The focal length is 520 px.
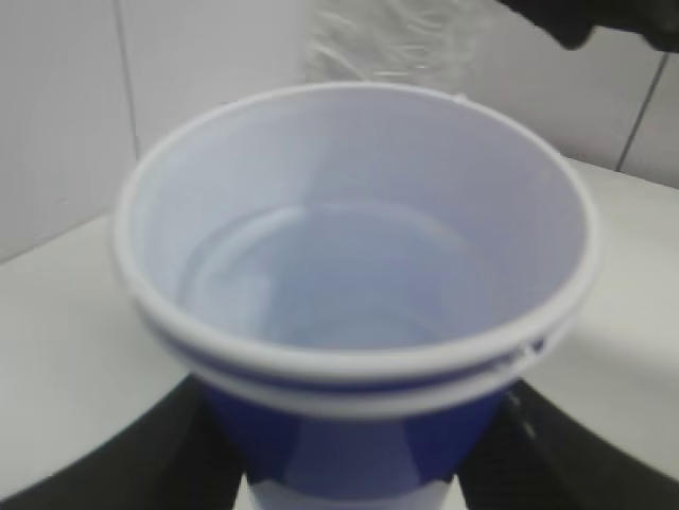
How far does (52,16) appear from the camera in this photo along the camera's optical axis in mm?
328

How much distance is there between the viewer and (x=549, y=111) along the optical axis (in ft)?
2.048

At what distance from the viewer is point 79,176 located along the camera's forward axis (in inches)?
15.01

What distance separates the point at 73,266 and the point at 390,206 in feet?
0.987

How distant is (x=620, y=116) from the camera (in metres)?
0.592

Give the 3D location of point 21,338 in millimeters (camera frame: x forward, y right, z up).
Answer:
(293, -177, -56)

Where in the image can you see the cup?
[350, 441]

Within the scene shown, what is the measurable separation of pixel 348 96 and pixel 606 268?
15.04 inches

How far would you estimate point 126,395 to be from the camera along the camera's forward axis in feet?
0.878

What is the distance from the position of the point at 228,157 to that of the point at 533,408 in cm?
7.2

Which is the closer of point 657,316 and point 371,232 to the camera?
point 371,232

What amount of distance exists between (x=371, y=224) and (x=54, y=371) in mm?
230

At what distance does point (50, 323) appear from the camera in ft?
1.004

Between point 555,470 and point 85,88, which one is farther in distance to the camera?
point 85,88

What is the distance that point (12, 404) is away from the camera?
25.7 centimetres

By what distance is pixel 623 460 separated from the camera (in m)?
0.072

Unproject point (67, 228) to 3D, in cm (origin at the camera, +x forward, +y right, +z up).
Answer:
(38.4, -19.9, 0.6)
